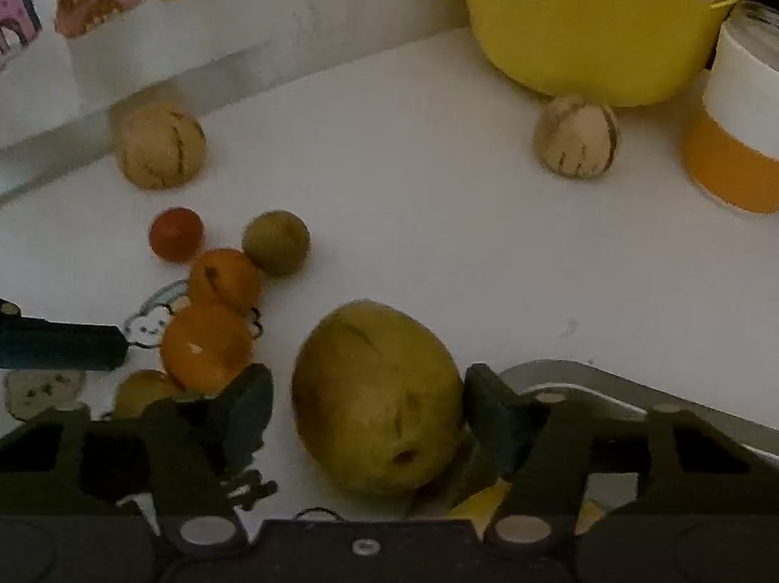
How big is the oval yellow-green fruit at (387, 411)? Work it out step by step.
True span ≈ 5.1 cm
Opposite edges: (315, 328), (440, 472)
Span in pixels = sqrt((440 - 315)^2 + (472 - 328)^2) = 191 px
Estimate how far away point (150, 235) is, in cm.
22.2
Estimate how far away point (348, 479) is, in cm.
13.6
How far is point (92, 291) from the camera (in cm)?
21.7
